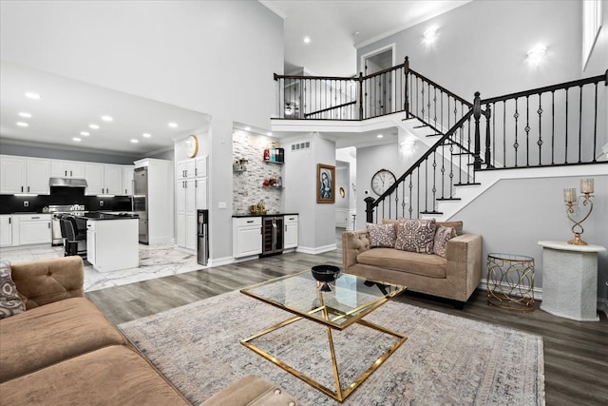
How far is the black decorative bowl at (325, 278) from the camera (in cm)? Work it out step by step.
Edge pixels: (310, 271), (340, 271)
Real size: about 26.0 cm
Size in the image = 340 - 310 = 30 px
Focal length: about 270 px
Distance = focal length * real size / size in the image = 270 * 26.0 / 30 = 234.0 cm
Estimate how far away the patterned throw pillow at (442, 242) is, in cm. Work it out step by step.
Edge pixels: (450, 226), (435, 254)
Real size: about 39.8 cm
Size in the image = sqrt((450 - 435)^2 + (254 - 226)^2) = 32 px
Distance = focal length * real size / size in the image = 270 * 39.8 / 32 = 335.8 cm
